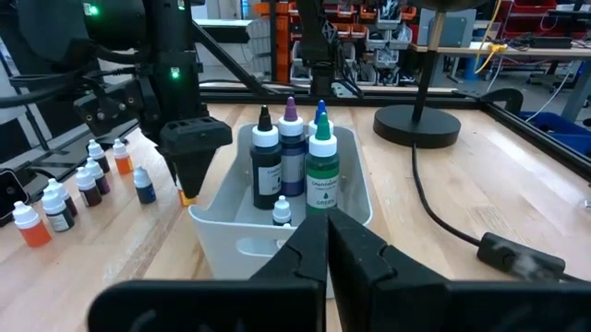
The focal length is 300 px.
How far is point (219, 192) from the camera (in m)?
0.291
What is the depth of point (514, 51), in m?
2.012
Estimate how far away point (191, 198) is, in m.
0.362
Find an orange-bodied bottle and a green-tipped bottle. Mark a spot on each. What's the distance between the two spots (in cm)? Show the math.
Orange-bodied bottle: at (30, 224), depth ~ 28.9 cm
Green-tipped bottle: at (323, 156), depth ~ 29.0 cm
Offset in the image plane ~ 29.2 cm
Depth offset = 29.0 - 28.9 = 0.1 cm
Total distance = sqrt(offset in the image plane**2 + depth offset**2) = sqrt(29.2**2 + 0.1**2) = 29.2 cm
